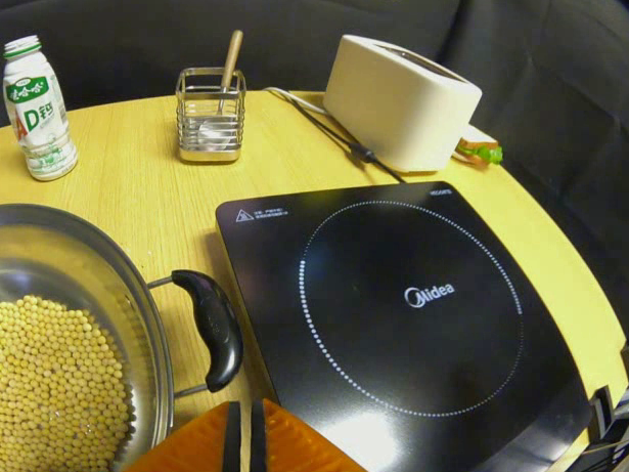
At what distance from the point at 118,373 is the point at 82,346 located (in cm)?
3.6

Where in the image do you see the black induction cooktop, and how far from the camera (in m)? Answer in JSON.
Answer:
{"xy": [410, 332], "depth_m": 0.212}

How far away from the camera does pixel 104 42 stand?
1.298 ft

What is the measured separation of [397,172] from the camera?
1.435 feet

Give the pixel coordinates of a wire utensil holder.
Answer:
(210,113)

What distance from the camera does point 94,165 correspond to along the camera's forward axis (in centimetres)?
32.8

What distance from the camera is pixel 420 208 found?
0.310m

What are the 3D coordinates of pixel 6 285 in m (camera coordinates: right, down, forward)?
(-0.239, 0.041, 0.170)

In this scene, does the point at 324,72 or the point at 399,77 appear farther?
the point at 324,72

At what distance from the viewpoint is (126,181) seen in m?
0.319

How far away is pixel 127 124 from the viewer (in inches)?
15.94

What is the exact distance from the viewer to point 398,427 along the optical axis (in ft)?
0.535

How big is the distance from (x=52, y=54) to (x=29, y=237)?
0.477 metres

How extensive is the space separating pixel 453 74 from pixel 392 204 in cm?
30.3

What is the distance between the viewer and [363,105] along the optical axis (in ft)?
1.438

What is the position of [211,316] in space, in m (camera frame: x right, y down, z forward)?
(-0.051, 0.046, 0.154)

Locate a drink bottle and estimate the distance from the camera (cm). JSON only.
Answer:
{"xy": [39, 109], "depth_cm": 22.7}

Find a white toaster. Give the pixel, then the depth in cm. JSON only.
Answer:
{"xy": [404, 100], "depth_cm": 36.8}

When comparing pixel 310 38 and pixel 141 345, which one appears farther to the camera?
pixel 310 38

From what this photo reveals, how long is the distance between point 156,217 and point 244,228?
0.116 meters
